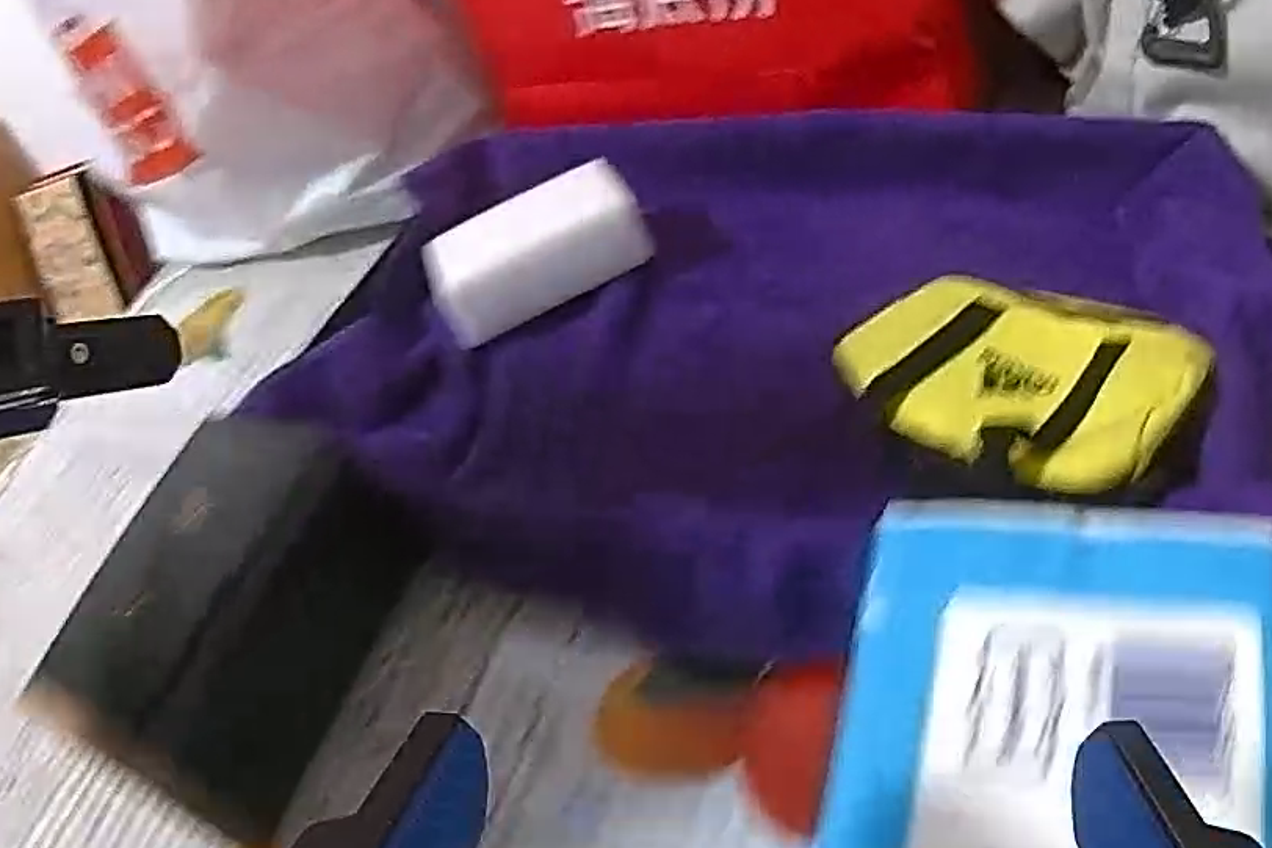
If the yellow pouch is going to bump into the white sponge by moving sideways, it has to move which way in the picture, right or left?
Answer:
left
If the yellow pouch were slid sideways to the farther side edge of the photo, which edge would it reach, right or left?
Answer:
left
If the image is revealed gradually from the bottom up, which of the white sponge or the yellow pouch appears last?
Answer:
the white sponge
